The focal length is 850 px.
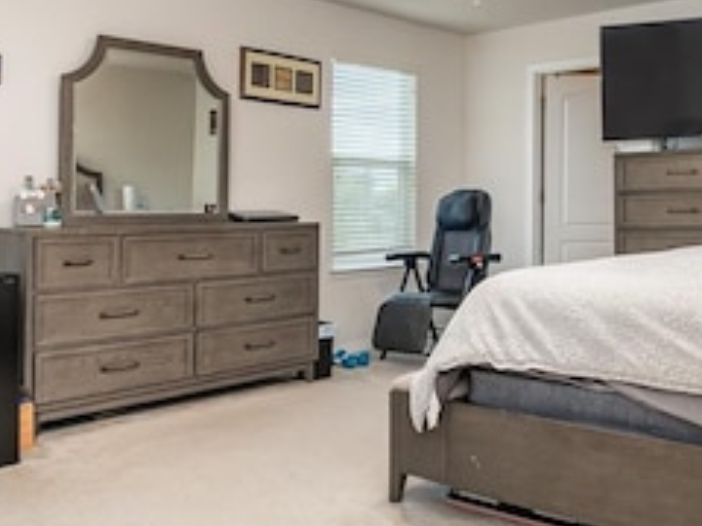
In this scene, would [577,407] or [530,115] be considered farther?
[530,115]

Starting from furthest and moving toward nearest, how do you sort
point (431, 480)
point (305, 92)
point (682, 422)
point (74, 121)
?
point (305, 92) > point (74, 121) > point (431, 480) > point (682, 422)

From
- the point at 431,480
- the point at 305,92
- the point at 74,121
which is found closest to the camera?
the point at 431,480

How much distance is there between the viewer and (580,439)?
2.46m

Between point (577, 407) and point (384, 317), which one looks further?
point (384, 317)

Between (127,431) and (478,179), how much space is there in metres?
3.46

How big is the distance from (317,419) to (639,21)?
10.9ft

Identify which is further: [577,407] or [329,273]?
[329,273]

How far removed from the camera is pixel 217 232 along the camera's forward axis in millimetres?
4578

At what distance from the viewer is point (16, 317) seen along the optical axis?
3554mm

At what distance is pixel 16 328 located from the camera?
3.56 m

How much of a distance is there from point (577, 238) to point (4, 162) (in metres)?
3.79

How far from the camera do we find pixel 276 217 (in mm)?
4954

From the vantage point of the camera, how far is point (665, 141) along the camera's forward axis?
17.2 ft

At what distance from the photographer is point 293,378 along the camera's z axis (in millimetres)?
5092

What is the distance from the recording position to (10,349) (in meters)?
3.54

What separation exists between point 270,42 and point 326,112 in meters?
0.61

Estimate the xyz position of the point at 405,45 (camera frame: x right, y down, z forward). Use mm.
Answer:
(409, -1590, 6044)

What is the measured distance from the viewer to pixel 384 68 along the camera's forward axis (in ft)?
19.4

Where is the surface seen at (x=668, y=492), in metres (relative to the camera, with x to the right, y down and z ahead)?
(0.87, 0.62, 2.28)

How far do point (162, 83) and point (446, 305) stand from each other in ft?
7.12

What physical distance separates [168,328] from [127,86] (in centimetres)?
133

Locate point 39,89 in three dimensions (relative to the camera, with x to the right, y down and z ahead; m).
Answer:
(-1.54, -0.89, 4.37)
